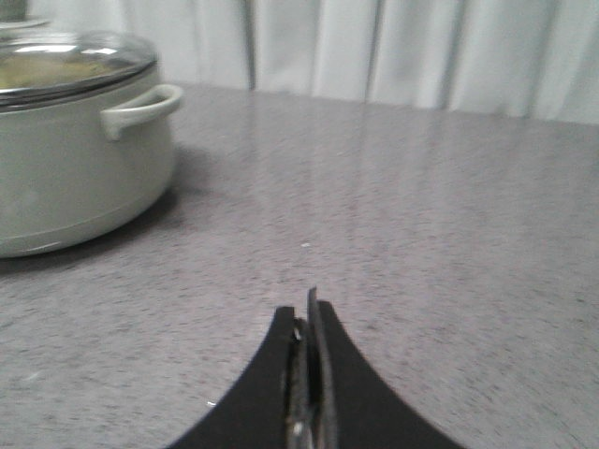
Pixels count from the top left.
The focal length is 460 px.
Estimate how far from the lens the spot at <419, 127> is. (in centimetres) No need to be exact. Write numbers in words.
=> sixty-six centimetres
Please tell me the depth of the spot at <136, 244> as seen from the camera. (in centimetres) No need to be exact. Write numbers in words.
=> forty-one centimetres
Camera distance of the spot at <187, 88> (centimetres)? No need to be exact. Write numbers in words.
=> seventy-eight centimetres
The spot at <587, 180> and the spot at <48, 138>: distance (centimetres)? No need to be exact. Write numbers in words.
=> fifty-five centimetres
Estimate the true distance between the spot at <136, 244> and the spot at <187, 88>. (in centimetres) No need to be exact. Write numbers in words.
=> forty-four centimetres
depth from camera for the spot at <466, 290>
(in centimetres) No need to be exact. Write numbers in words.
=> thirty-seven centimetres
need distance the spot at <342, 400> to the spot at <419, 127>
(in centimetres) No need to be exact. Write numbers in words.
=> sixty-three centimetres
